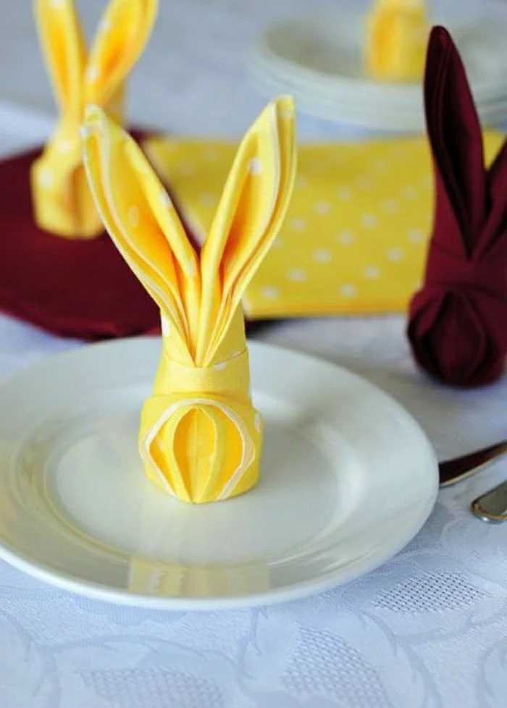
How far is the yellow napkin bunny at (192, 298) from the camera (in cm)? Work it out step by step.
Edges: (289, 97), (184, 501)
Actual size ≈ 22.9 cm
Size in pixels = sqrt((289 - 184)^2 + (501 - 97)^2) = 417 px
Focal length ≈ 1670 px
Depth = focal length * actual size / size in pixels = 1670 * 22.9 / 417 = 91.7 cm
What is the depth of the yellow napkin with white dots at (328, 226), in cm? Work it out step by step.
Edges: (151, 163), (433, 166)
Actual size ≈ 22.6 cm
Size in pixels = sqrt((433 - 151)^2 + (166 - 163)^2) = 282 px
Depth = focal length * actual size / size in pixels = 1670 * 22.6 / 282 = 133.8 cm
